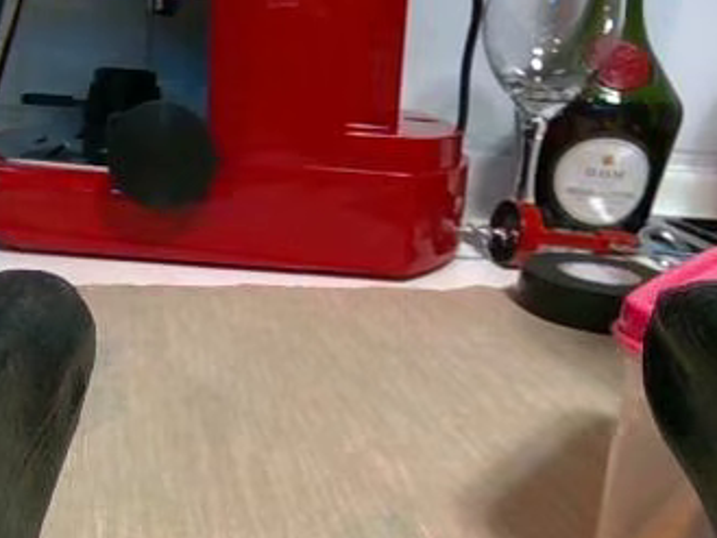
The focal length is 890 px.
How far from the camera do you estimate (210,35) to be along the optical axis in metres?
0.416

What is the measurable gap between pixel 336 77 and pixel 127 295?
5.74 inches

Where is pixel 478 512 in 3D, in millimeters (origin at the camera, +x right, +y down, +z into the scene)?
(30, 61, 223)

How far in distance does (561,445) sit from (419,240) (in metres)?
0.197

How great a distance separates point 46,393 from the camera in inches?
3.39

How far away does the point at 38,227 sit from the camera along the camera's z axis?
0.419 metres

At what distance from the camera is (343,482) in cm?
23.2

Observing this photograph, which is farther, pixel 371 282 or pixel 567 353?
pixel 371 282

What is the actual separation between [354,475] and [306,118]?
229 mm

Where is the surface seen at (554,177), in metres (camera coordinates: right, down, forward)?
(0.120, -0.057, 0.549)

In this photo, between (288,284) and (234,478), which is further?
(288,284)

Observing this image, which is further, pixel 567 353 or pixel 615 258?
pixel 615 258

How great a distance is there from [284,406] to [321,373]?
33 mm

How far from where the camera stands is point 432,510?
0.728ft

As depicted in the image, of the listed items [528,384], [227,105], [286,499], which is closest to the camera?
[286,499]

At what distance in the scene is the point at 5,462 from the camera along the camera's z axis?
0.074 m

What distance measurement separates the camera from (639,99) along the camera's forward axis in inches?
21.09

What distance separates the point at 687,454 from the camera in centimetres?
9.8

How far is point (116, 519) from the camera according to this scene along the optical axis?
203 mm

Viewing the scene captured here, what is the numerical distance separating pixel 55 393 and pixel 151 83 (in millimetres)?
481

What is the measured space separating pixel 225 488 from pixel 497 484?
0.072 metres

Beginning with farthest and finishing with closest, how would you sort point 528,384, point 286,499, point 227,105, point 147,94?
1. point 147,94
2. point 227,105
3. point 528,384
4. point 286,499

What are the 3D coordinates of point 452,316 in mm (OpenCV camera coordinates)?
(41, 21, 392)
